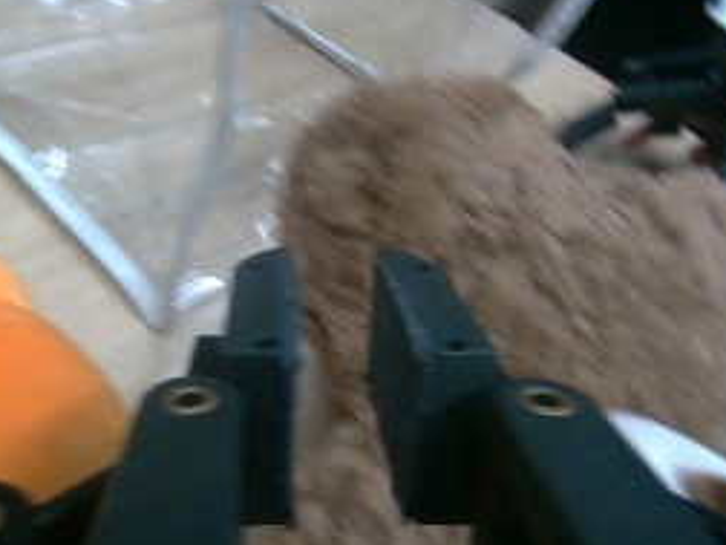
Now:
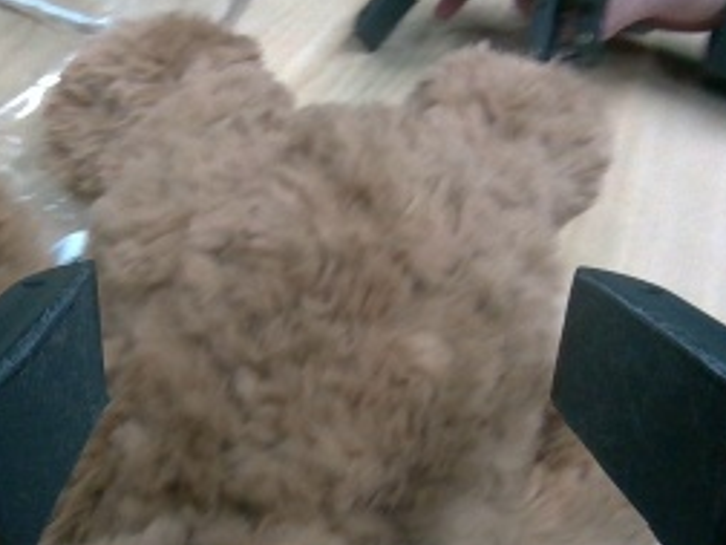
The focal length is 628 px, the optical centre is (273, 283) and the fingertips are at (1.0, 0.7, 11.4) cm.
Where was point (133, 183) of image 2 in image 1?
[495, 175]
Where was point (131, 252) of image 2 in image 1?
[498, 222]
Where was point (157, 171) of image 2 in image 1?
[512, 173]
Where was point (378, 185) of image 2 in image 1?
[686, 233]
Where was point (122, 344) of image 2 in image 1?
[479, 281]
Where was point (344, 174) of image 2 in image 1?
[664, 219]
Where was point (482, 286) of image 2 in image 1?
out of view
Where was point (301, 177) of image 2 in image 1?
[630, 212]
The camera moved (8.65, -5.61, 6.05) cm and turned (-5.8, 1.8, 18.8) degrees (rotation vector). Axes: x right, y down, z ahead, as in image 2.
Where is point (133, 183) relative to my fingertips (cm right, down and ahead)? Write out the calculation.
Same point in image 1: (495, 175)
Lens distortion: small
Without the rotation = (495, 175) rotated by (5.8, -1.8, -18.8) degrees = (422, 46)
Parallax in x = 422 - 133 = 289 px
Pixels from centre = 422 - 273 = 149 px
Depth = (focal length · move right - pixels from centre · move ahead) / parallax = (628 · 8.65 - 149 · 6.05) / 289 = (5432.2 - 901.45) / 289 = 4530.75 / 289 = 15.7 cm
Right of the camera = (x - centre x) · depth / focal length = (133 - 273) · 15.7 / 628 = -3.5 cm
Down from the camera = (y - centre y) · depth / focal length = (183 - 283) · 15.7 / 628 = -2.5 cm
From the fingertips = (right, down, depth) - fingertips = (-3.5, -2.5, 15.7) - (1.0, 0.7, 11.4) = (-4.5, -3.2, 4.3) cm
Between the fingers? no
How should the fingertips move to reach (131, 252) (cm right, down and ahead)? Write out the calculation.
Same point in image 1: (498, 222)
Lens distortion: small
Without the rotation = (498, 222) rotated by (5.8, -1.8, -18.8) degrees = (438, 92)
Parallax in x = 438 - 131 = 307 px
Pixels from centre = 438 - 273 = 165 px
Depth = (focal length · move right - pixels from centre · move ahead) / parallax = (628 · 8.65 - 165 · 6.05) / 307 = (5432.2 - 998.25) / 307 = 4433.95 / 307 = 14.4 cm
Right of the camera = (x - centre x) · depth / focal length = (131 - 273) · 14.4 / 628 = -3.3 cm
Down from the camera = (y - centre y) · depth / focal length = (252 - 283) · 14.4 / 628 = -0.7 cm
From the fingertips = (right, down, depth) - fingertips = (-3.3, -0.7, 14.4) - (1.0, 0.7, 11.4) = (-4.3, -1.4, 3.0) cm
Between the fingers? no
